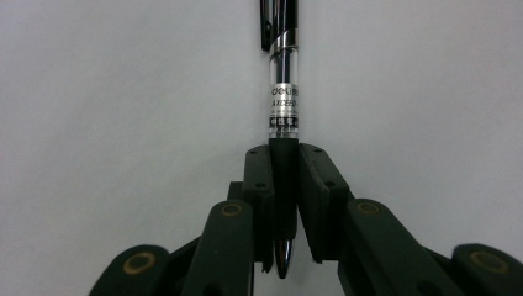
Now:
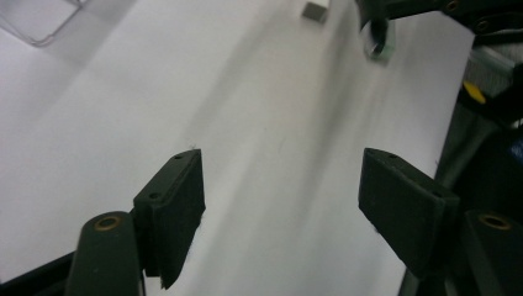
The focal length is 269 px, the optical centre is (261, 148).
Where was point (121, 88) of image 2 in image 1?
out of view
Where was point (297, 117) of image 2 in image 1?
out of view
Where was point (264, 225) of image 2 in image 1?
[497, 63]
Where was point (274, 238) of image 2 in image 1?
[510, 87]
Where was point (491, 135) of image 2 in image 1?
out of view
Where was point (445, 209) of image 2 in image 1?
on the gripper
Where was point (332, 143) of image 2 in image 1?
out of view
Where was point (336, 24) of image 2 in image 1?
out of view
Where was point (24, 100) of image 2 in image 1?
out of view
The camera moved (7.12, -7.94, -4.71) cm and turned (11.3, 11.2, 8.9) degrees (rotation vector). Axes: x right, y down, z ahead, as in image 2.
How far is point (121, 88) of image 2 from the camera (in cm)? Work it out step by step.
Same point in image 1: out of view, so can't triangulate
Depth ≈ 19.0 cm
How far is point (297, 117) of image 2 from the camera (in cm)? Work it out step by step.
Same point in image 1: out of view, so can't triangulate
Depth ≈ 21.2 cm
